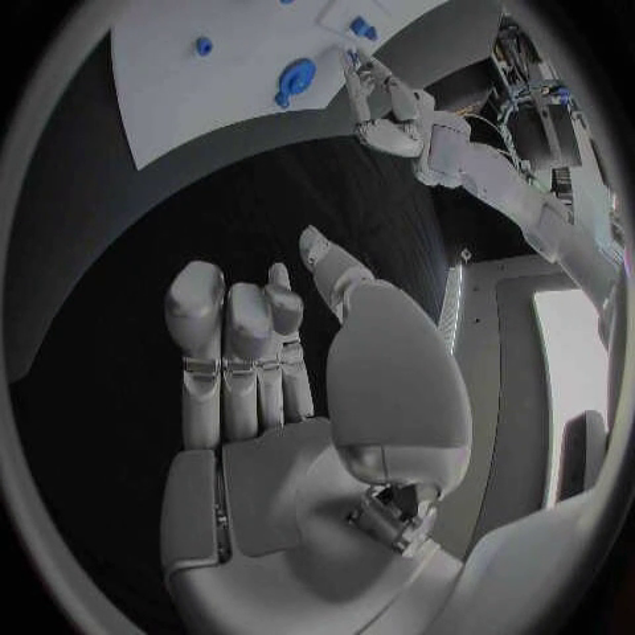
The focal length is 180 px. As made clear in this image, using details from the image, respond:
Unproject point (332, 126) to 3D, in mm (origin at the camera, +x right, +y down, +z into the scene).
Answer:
(66, -476, 435)

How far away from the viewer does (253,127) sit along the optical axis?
9.89 inches

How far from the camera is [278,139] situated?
348 mm

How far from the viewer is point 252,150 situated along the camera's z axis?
1.056 ft

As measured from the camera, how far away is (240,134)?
245 millimetres

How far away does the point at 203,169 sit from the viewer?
0.260 m

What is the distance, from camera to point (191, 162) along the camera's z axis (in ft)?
0.712

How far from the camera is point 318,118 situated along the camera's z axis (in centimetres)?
35.0

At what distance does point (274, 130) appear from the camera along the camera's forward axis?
0.988ft

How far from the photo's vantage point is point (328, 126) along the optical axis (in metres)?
0.423
